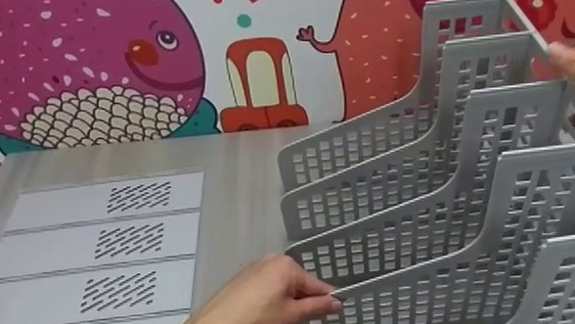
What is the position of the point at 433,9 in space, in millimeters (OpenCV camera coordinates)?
(156, -160, 544)

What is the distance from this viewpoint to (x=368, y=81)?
777mm

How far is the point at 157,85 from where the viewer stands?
79.4 centimetres

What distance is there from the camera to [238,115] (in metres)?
0.822

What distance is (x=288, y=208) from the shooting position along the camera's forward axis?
24.48 inches

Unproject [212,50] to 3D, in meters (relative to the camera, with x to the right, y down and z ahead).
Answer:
(-0.101, -0.152, 0.749)

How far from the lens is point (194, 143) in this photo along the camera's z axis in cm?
83.3

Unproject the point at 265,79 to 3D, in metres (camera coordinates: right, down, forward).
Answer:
(-0.030, -0.120, 0.782)

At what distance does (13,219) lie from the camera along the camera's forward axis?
2.470 feet

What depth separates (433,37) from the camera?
1.868 ft

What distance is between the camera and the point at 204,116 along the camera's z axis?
2.719 feet

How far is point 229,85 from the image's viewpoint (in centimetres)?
78.9
